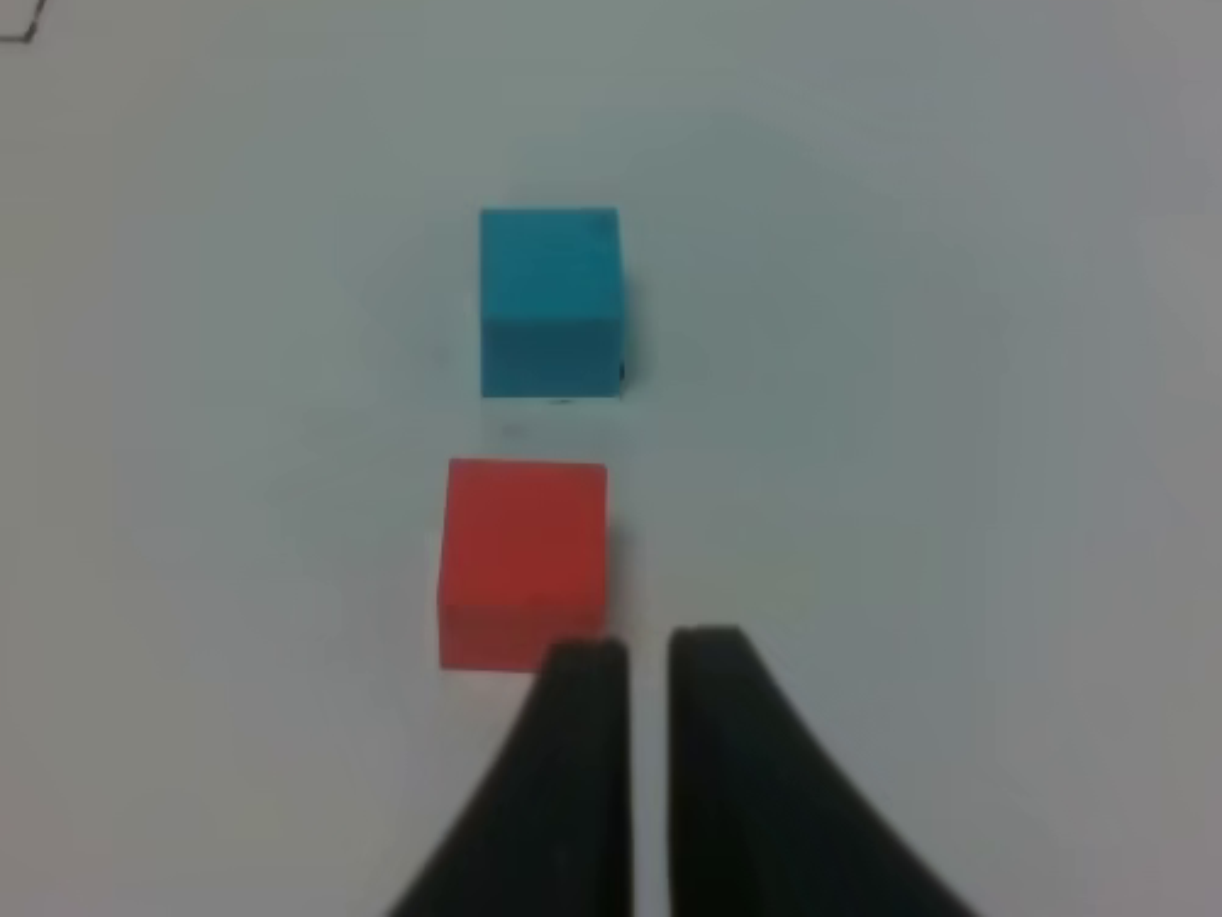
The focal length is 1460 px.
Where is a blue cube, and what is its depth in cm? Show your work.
Position in the image: (552, 301)
Edges: (552, 210), (552, 398)
Size in the image = 398 − 210 = 188 px
Actual size ≈ 5.6 cm
Distance = focal length × actual size / size in the image = 1460 × 5.6 / 188 = 43.5 cm
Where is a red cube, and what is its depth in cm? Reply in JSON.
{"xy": [525, 559], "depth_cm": 36.2}
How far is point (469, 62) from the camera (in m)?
0.536
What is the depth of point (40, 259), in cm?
46.5
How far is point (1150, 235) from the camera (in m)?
0.500
